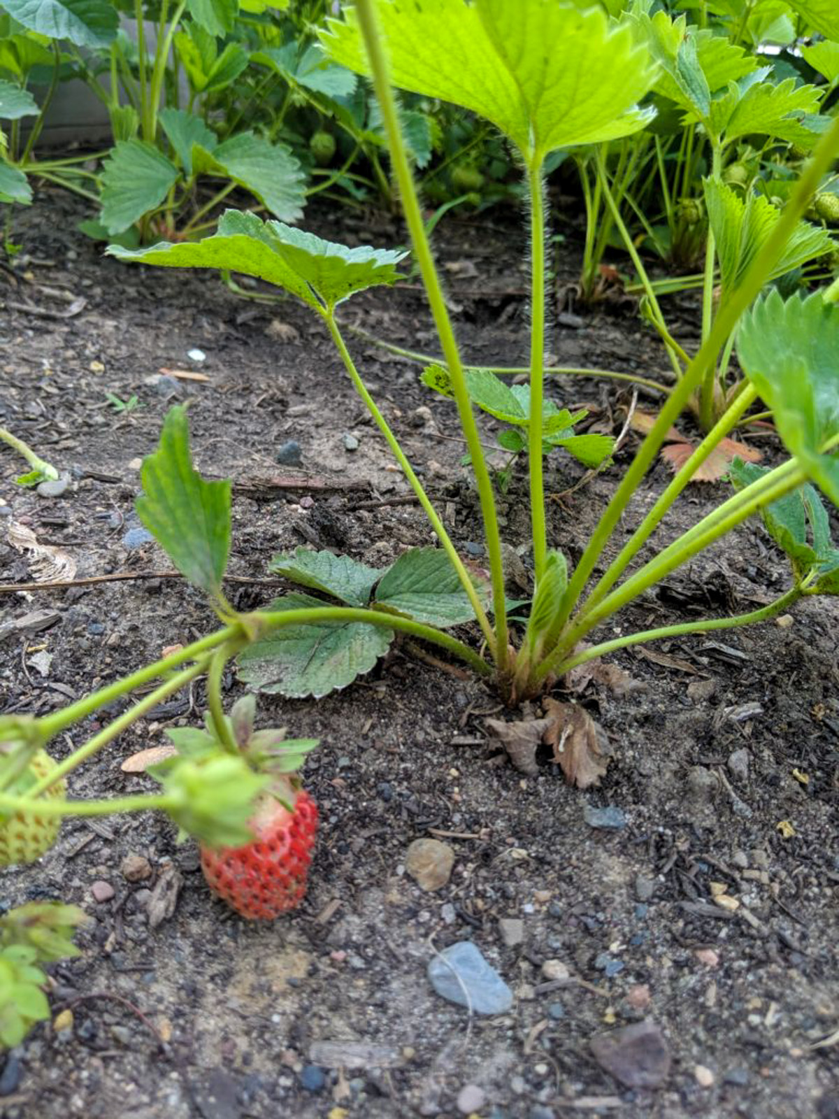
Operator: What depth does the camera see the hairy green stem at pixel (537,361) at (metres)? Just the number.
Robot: 0.419
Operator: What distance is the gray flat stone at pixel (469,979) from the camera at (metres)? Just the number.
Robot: 0.387
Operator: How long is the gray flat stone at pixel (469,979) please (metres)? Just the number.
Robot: 0.023
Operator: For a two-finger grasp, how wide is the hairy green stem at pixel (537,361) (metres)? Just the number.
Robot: 0.004
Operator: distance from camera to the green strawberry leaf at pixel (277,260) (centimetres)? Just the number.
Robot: 42.5
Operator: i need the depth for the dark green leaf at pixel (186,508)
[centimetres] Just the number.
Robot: 37.5
